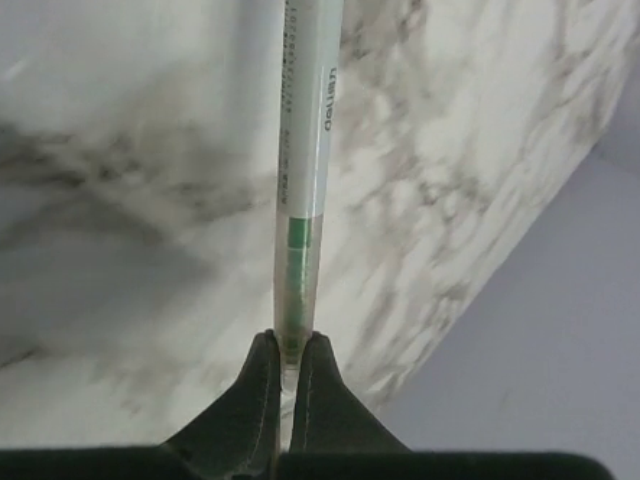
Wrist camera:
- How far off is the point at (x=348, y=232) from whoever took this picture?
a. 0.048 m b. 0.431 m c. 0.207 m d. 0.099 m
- c. 0.207 m
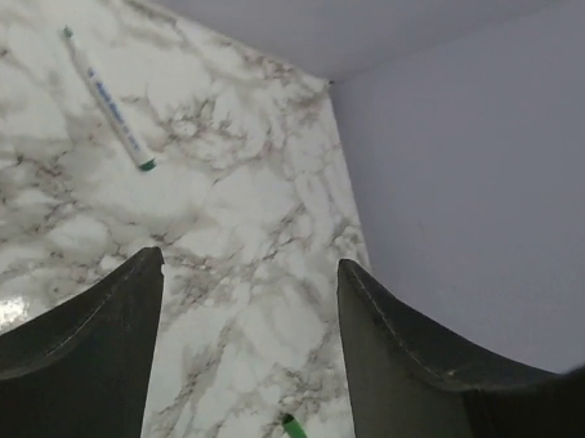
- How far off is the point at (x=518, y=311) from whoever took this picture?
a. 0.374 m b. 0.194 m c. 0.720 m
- c. 0.720 m
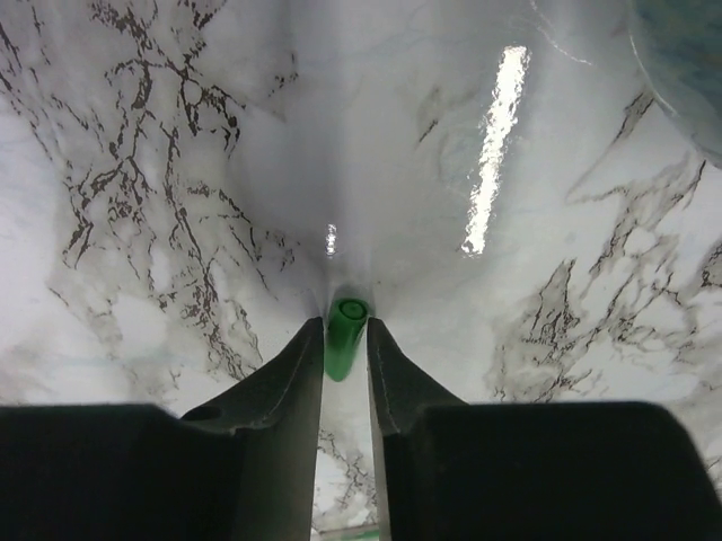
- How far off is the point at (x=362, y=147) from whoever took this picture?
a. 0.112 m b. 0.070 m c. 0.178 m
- a. 0.112 m
